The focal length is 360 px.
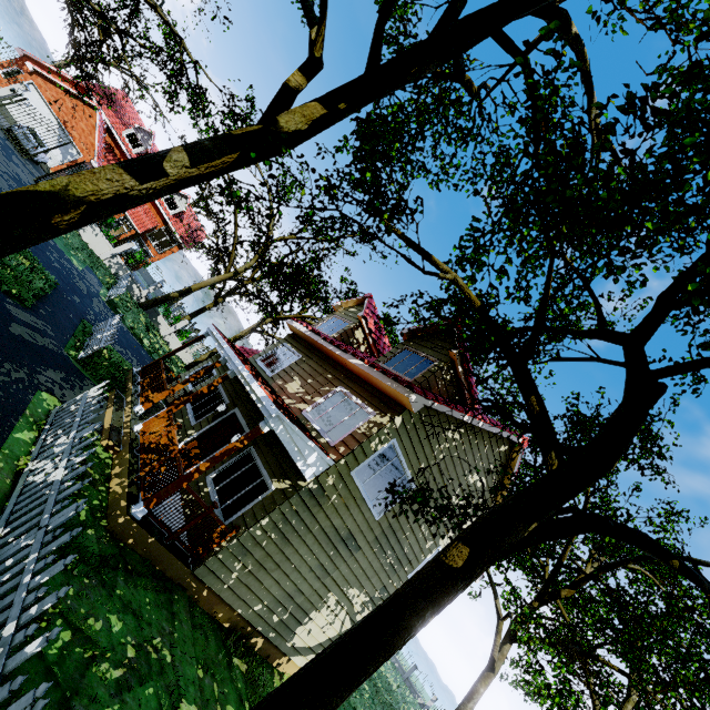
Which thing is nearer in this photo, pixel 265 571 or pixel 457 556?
pixel 457 556

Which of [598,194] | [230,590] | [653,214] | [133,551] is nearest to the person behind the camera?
[653,214]

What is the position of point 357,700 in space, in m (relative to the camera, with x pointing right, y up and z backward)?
(0.11, -14.30, -14.69)

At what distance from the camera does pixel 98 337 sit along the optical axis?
35.9ft

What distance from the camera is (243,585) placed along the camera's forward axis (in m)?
7.85

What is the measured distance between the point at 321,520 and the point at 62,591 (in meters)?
6.00

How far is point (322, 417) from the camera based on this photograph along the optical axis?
980 cm

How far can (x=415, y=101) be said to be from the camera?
36.1ft

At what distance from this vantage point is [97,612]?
4738 millimetres

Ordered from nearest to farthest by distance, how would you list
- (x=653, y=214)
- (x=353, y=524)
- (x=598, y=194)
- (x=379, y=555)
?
(x=653, y=214) → (x=598, y=194) → (x=353, y=524) → (x=379, y=555)

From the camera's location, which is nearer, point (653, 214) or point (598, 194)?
point (653, 214)

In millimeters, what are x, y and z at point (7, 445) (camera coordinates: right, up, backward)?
(-5151, -1339, -5258)

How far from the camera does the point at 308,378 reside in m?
11.7

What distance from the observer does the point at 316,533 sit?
848 centimetres

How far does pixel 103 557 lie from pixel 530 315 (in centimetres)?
913

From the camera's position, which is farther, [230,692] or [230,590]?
[230,590]

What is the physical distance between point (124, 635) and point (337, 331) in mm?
10454

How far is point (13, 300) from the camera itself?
844cm

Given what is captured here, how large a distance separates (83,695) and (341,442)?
5.69 meters

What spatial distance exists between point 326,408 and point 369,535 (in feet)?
11.7

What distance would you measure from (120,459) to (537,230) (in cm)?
1109

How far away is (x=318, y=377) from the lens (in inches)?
453

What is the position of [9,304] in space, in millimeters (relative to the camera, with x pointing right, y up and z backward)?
(-7841, 1145, -8055)
